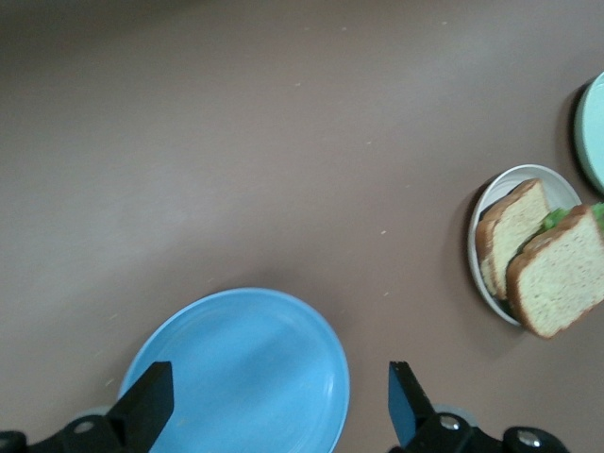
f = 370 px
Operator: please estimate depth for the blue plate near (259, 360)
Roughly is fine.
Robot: 34 cm
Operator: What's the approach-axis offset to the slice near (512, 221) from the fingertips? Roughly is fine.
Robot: 26 cm
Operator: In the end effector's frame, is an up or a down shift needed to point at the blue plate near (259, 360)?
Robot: down
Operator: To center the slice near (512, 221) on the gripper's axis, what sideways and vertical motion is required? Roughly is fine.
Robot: 25 cm to the right, then 5 cm up
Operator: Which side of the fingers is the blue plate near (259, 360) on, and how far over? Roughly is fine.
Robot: 3 cm to the left
